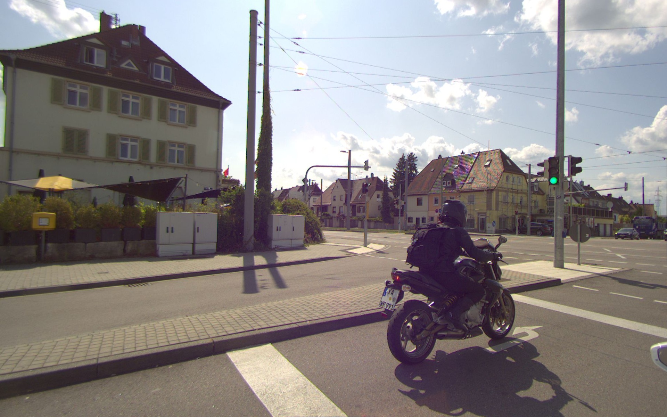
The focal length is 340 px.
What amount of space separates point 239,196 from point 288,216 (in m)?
2.51

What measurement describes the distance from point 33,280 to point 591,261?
15.1 meters

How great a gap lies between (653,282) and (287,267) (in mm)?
8937

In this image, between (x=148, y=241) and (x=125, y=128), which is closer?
(x=148, y=241)

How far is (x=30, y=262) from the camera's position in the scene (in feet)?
31.5

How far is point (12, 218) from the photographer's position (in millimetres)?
9672

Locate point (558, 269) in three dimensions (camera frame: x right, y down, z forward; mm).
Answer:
(5901, 1485, 9080)

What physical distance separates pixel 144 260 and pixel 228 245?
156 inches

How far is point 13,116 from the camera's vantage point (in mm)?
21039

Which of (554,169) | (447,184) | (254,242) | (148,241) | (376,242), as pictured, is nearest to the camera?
(554,169)

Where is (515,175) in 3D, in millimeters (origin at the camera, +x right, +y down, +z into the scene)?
(27815, -5312, 53073)

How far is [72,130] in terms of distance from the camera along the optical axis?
22.7m

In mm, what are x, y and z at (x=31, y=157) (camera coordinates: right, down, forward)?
(-19158, -3234, 21516)

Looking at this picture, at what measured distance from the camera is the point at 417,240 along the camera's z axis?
132 inches

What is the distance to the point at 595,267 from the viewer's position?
9546mm

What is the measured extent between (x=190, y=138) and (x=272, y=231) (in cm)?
1579

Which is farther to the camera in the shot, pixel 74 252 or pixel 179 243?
pixel 179 243

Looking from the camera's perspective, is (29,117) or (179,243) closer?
(179,243)

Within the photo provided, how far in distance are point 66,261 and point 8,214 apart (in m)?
2.02

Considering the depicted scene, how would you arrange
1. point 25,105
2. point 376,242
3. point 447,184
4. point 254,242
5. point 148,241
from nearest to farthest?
point 148,241 < point 254,242 < point 376,242 < point 25,105 < point 447,184

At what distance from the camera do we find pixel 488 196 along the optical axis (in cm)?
5024

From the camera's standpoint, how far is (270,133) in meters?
16.9

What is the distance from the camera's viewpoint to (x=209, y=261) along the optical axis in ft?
33.5
